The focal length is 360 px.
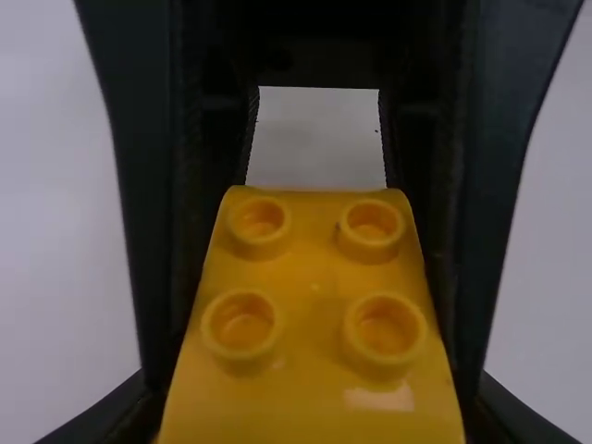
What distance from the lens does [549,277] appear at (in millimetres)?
119

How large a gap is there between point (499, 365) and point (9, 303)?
14.8 cm

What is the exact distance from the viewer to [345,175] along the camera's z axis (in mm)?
147

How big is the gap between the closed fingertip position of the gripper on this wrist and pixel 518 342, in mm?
64

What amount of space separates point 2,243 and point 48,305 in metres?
0.035

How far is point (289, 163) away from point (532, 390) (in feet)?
0.369

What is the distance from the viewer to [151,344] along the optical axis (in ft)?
0.203

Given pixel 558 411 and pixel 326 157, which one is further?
pixel 326 157

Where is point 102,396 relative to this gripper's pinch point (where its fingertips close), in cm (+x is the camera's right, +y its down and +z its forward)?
(-5.5, 1.1, 0.1)

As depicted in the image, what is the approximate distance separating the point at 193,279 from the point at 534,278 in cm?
11.0

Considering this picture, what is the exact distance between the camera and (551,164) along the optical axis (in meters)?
0.152

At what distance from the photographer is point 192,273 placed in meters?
0.064

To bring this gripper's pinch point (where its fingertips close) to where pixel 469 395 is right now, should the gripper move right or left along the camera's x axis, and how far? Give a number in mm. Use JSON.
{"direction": "right", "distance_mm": 27}

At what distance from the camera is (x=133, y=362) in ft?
0.333

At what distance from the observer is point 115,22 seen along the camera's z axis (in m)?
0.053

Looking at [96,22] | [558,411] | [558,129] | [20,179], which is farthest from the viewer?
[558,129]

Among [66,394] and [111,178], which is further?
[111,178]

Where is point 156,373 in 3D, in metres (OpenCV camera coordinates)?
(-0.026, 0.026, 0.063)

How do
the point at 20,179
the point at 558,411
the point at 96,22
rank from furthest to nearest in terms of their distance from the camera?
the point at 20,179, the point at 558,411, the point at 96,22

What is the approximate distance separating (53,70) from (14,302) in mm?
142

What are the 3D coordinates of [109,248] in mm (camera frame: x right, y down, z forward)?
(-68, 8, 125)

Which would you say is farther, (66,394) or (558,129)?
(558,129)

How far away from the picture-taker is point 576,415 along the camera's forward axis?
0.094 meters

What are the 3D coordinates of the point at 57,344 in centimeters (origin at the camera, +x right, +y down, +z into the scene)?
(-7.2, 3.5, 10.4)

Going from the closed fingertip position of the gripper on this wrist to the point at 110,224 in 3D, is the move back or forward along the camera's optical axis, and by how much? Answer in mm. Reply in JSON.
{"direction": "forward", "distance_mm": 36}

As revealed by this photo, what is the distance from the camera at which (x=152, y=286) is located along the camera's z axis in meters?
0.060

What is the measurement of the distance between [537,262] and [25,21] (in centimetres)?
31.1
